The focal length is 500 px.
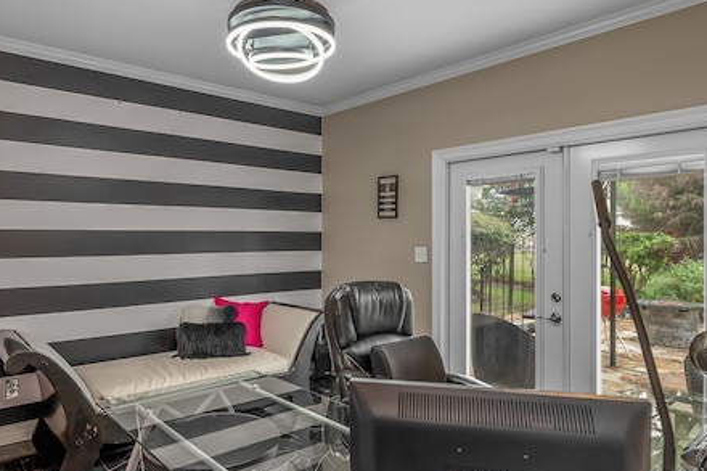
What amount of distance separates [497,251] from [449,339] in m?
0.76

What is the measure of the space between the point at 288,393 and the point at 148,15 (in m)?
2.22

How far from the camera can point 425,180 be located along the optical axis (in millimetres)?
3965

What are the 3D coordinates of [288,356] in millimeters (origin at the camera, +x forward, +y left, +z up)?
(3641, 495, -906)

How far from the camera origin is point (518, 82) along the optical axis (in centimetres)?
345

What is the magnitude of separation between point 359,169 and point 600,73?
6.57 ft

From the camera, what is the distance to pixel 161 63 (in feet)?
11.5

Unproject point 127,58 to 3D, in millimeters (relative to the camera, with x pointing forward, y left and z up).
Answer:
(3387, 1583, 1231)

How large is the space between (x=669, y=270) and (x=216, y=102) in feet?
11.0

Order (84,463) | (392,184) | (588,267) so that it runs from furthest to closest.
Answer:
(392,184) → (588,267) → (84,463)

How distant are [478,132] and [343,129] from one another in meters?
1.43

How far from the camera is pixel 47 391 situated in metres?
2.75

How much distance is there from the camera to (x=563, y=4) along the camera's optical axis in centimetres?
286

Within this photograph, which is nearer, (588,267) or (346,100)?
(588,267)

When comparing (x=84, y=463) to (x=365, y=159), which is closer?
(x=84, y=463)

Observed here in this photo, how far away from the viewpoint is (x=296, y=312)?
3.85 m

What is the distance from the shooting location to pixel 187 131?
12.8 ft

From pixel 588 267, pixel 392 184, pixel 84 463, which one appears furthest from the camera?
pixel 392 184

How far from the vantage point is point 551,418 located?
749 millimetres

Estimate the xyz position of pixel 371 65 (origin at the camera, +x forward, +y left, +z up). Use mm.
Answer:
(3688, -118, 1226)

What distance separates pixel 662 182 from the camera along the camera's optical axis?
9.59 ft

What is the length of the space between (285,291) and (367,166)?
136cm
